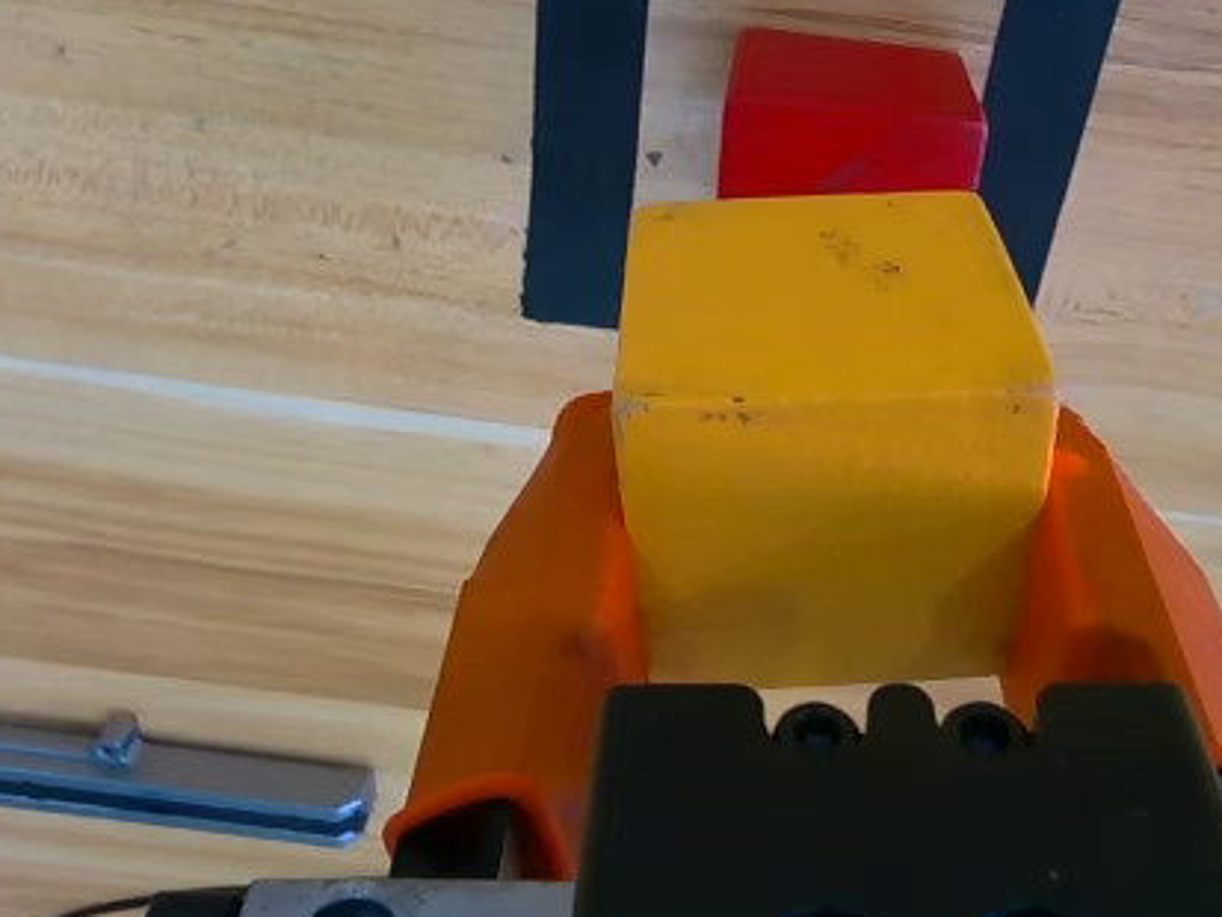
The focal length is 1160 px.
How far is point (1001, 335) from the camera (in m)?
0.117
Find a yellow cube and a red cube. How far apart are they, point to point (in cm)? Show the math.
Yellow cube: pixel (832, 394), depth ≈ 11.1 cm
Red cube: pixel (824, 113), depth ≈ 17.1 cm
Gap in the image plane ≈ 4.0 cm
Depth gap = 17.1 − 11.1 = 6.0 cm
Straight-line distance = √(gap in the image plane² + depth gap²) = √(4.0² + 6.0²) = 7.2 cm
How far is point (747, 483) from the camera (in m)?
0.115
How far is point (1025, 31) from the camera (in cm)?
20.5
